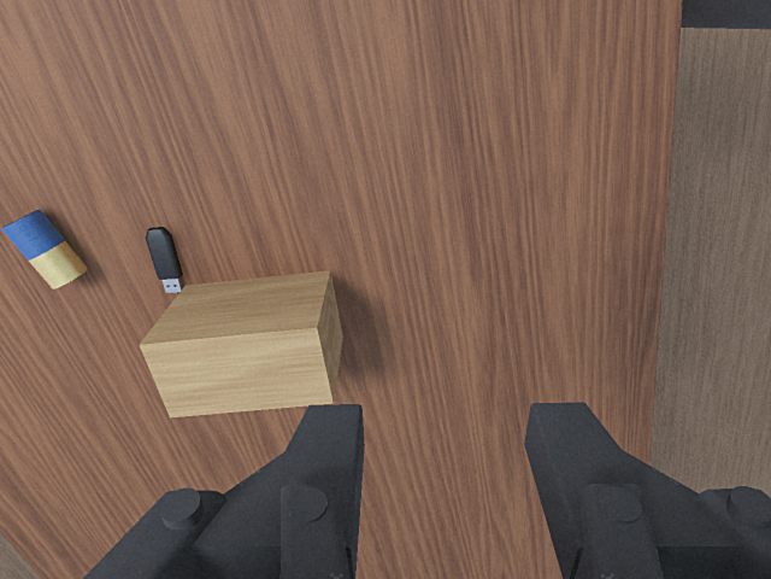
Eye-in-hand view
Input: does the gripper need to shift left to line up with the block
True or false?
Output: True
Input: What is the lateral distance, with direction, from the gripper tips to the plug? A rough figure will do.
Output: Left: 17 cm
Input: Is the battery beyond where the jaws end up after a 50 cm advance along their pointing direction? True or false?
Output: False
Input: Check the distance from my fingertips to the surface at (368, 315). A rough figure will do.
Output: 31 cm
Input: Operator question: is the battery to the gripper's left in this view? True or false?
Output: True
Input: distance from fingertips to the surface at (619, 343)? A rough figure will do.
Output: 36 cm
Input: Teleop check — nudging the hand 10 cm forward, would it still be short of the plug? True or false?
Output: True
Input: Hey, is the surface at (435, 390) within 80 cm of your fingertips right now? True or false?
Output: True
